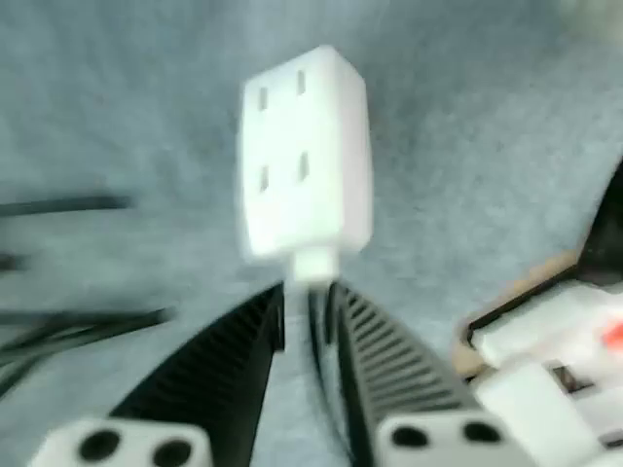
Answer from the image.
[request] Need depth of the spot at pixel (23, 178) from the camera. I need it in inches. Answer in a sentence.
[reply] It's roughly 5.0 inches from the lens.
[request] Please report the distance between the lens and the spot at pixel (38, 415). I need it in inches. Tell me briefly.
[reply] 7.4 inches or so.
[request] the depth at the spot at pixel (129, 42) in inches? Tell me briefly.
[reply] About 4.4 inches from the camera.
